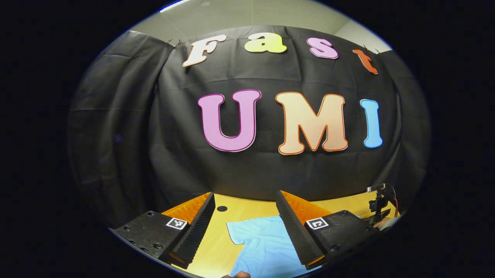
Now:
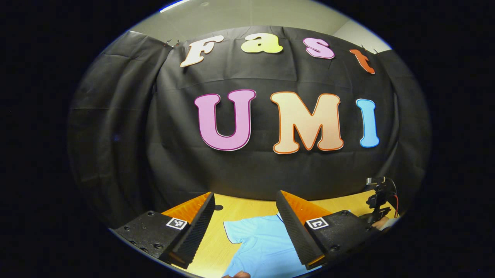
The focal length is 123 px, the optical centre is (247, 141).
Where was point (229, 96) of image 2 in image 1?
[234, 96]
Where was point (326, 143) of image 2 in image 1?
[330, 144]
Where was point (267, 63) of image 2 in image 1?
[271, 63]
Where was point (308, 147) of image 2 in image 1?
[313, 148]
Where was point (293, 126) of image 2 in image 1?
[298, 126]
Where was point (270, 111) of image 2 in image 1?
[275, 111]
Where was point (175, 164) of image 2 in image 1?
[178, 165]
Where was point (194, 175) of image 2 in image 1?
[198, 176]
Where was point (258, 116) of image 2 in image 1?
[262, 116]
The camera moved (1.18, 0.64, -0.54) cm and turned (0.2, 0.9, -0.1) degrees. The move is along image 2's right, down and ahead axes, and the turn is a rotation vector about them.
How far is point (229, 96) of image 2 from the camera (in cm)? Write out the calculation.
Same point in image 1: (234, 96)
Lens distortion: too large to triangulate
Estimated depth ≈ 50.0 cm
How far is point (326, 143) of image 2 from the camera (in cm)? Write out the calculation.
Same point in image 1: (330, 144)
Lens distortion: too large to triangulate
Estimated depth ≈ 44.4 cm
